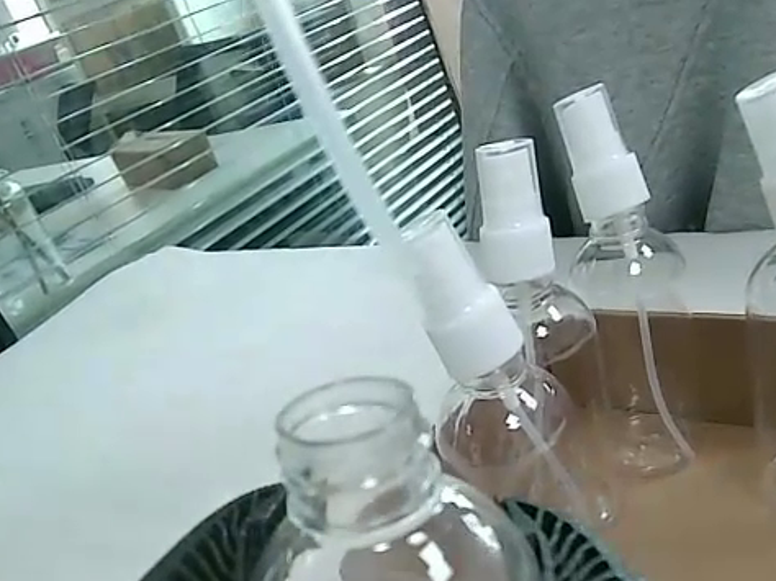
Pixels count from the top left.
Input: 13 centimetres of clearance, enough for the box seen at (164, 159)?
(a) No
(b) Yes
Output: b
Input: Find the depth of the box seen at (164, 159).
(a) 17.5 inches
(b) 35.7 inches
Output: b
